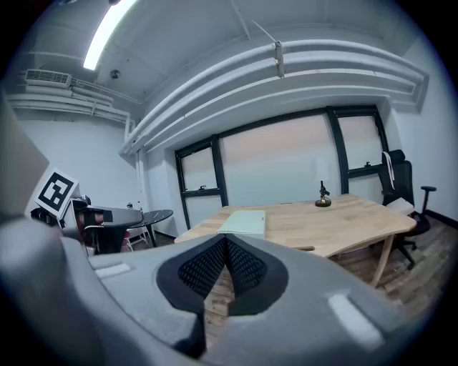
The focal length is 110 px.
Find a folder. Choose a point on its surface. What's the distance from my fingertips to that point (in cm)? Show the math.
Where the fingertips would meet: pixel (221, 232), depth: about 10.7 cm
Folder: pixel (243, 221), depth: about 60.5 cm
Forward = object depth - fingertip depth = 60.5 - 10.7 = 49.8 cm
Right of the fingertips: about 9.7 cm
Down from the fingertips: about 18.0 cm
Distance = sqrt(forward^2 + right^2 + down^2) = sqrt(49.8^2 + 9.7^2 + 18.0^2) = 53.8 cm
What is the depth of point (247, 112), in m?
1.089
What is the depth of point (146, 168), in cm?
197.7
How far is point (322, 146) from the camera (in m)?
1.031
